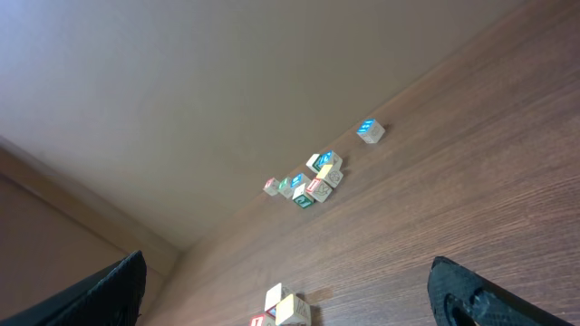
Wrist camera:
<question>Distance, please: fingertips to the circle near [334, 177].</question>
<answer>Approx. 43.2 cm</answer>
